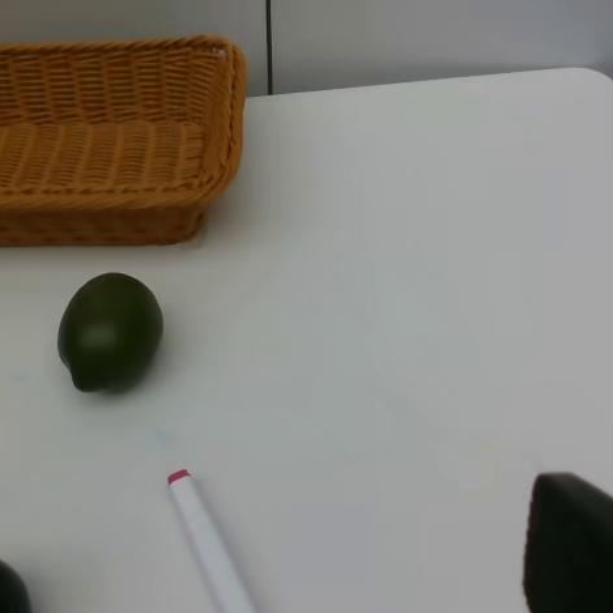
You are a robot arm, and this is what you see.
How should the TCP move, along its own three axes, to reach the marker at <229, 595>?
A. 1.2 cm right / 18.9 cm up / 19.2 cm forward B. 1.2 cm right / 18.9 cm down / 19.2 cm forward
B

